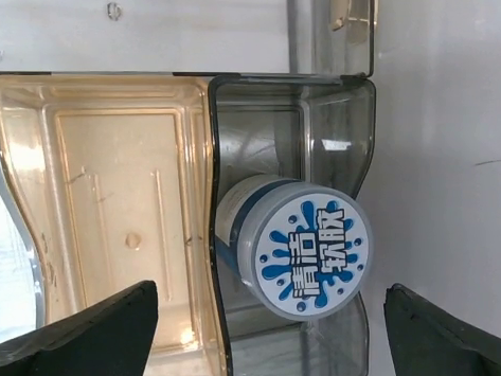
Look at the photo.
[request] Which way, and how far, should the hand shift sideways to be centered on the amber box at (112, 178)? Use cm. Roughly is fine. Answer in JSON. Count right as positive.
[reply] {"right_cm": -9}
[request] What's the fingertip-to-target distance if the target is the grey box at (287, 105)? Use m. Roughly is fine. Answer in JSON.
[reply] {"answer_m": 0.13}
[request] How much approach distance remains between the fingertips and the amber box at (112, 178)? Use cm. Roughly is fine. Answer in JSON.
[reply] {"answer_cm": 9}
